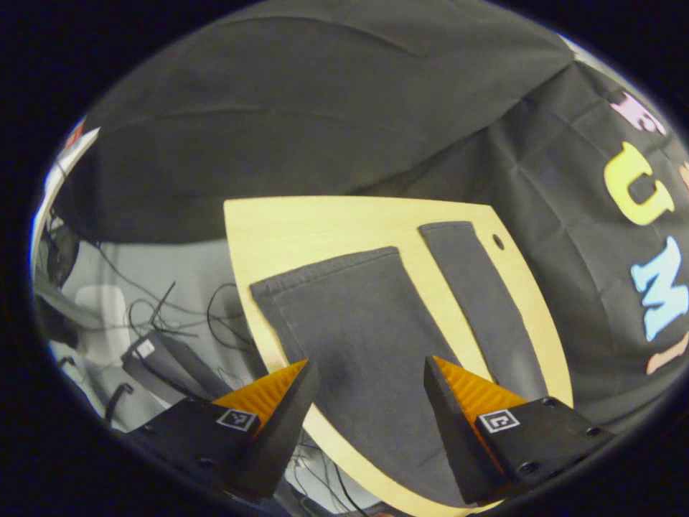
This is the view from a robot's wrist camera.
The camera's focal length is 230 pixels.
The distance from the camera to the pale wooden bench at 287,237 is 31.1 centimeters.
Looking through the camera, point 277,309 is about 24.5 centimeters away.
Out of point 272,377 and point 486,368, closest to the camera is point 272,377.
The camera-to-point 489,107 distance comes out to 79.9 centimeters.
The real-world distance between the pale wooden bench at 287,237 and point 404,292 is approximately 20.1 centimeters.
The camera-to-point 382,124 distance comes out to 84.1 centimeters.
